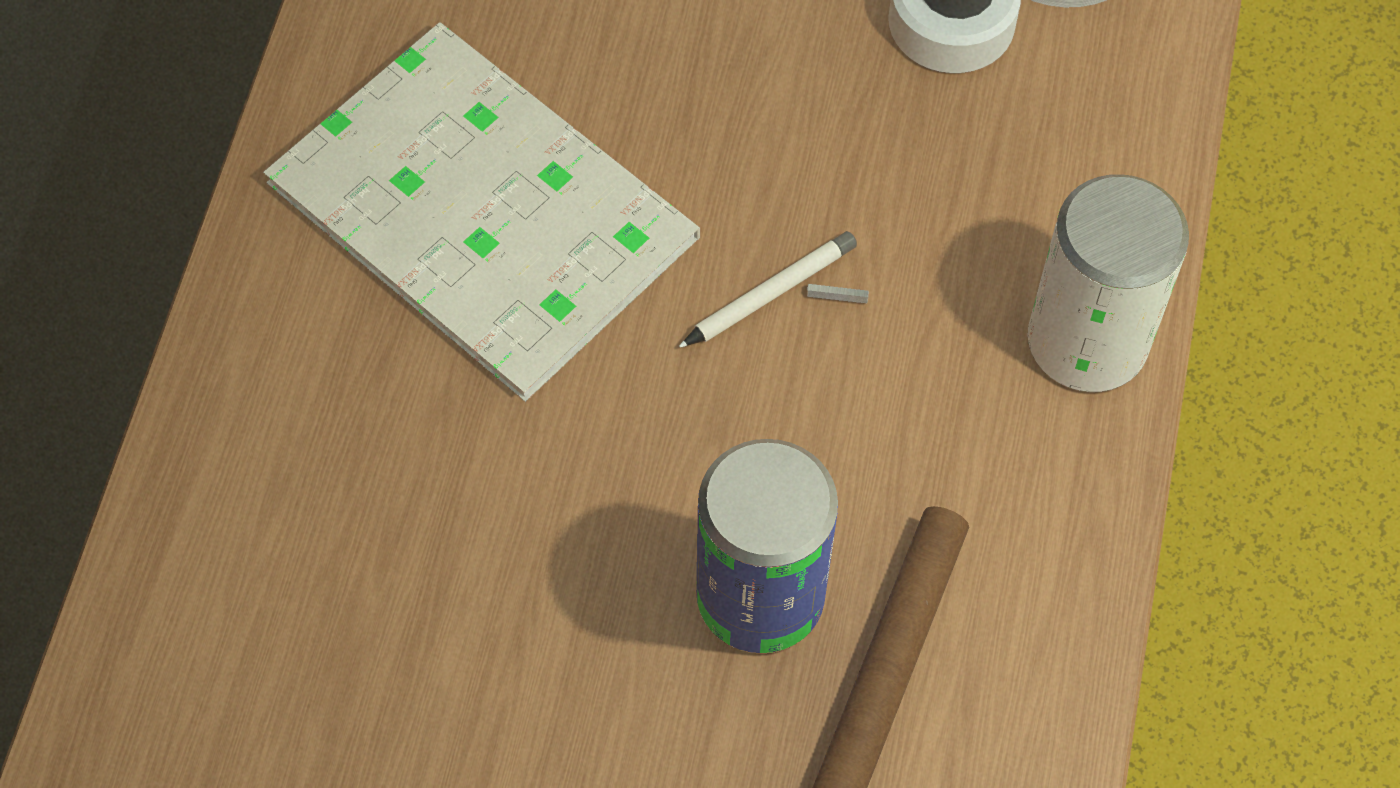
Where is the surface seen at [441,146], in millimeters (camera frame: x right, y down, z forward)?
(-145, -138, 1361)

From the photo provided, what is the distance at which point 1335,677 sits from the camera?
1905mm

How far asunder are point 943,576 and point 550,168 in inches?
12.72

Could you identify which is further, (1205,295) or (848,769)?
(1205,295)

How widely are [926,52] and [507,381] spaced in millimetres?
309

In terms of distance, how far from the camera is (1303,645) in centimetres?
191.7

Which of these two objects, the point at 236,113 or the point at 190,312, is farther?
the point at 236,113

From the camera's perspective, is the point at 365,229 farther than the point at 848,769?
Yes

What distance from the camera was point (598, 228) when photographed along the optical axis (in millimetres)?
1337

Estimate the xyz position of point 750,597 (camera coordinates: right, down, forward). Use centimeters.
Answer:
(2.4, 9.8, 116.9)

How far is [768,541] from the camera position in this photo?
113.4 cm

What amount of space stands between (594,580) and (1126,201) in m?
0.33

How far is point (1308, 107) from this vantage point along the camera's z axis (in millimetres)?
2146

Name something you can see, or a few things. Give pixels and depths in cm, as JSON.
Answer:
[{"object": "can", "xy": [1106, 282], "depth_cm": 120.2}]

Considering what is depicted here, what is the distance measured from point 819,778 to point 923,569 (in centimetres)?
12.1

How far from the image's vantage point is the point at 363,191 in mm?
1347

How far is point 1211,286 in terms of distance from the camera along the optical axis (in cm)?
206.3

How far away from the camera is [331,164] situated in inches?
53.33
